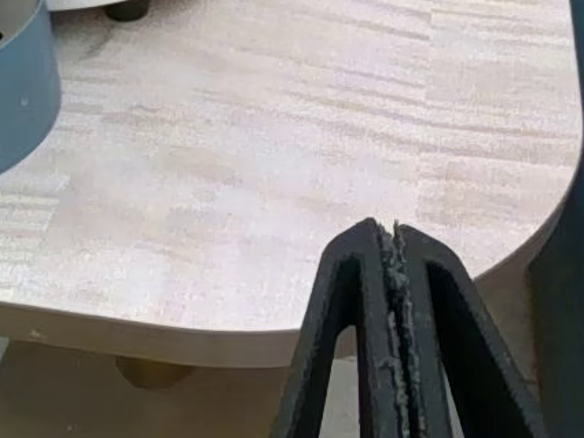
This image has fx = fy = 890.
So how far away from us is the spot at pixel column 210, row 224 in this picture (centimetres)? 31.2 cm
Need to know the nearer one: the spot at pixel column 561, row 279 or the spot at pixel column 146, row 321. the spot at pixel column 146, row 321
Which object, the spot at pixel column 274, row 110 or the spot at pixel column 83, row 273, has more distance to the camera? the spot at pixel column 274, row 110
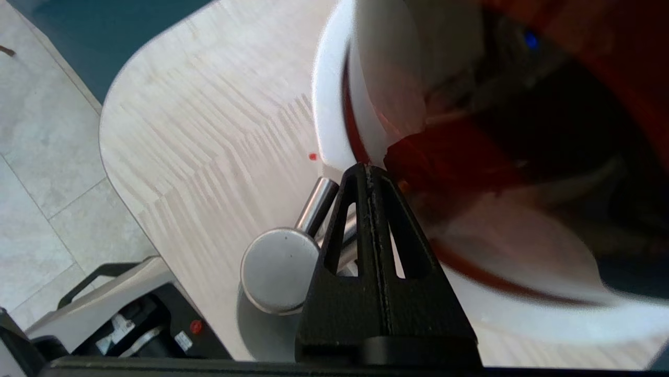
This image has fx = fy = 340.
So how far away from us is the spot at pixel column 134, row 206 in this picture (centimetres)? 37.4 cm
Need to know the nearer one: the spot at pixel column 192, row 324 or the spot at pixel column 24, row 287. the spot at pixel column 192, row 324
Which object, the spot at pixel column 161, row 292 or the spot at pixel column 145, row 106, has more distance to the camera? the spot at pixel column 161, row 292
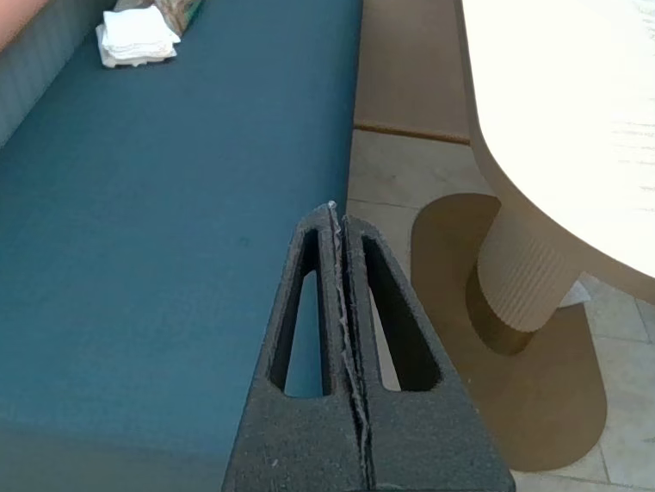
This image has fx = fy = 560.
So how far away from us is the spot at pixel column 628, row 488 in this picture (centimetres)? 111.8 cm
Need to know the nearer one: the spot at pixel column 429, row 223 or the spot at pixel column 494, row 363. the spot at pixel column 494, row 363
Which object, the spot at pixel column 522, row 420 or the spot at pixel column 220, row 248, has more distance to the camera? the spot at pixel column 522, row 420
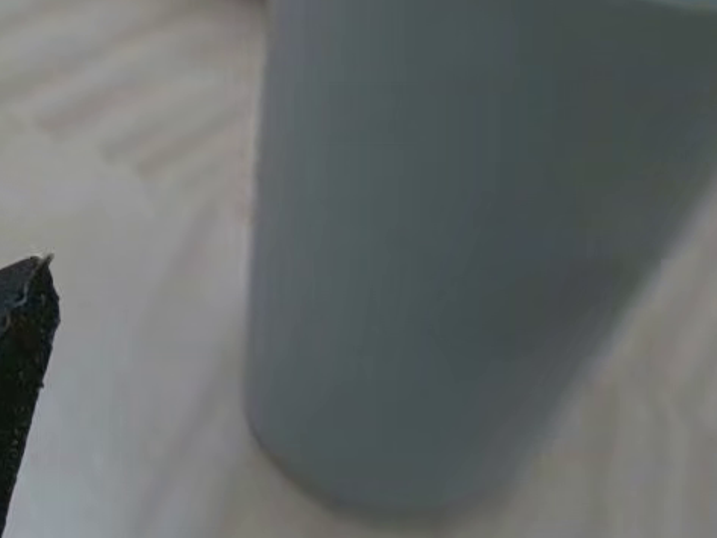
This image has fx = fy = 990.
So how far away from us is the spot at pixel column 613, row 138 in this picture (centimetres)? 13.1 cm
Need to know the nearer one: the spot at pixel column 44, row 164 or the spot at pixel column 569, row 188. the spot at pixel column 569, row 188
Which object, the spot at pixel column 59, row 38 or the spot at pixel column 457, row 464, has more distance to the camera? the spot at pixel column 59, row 38
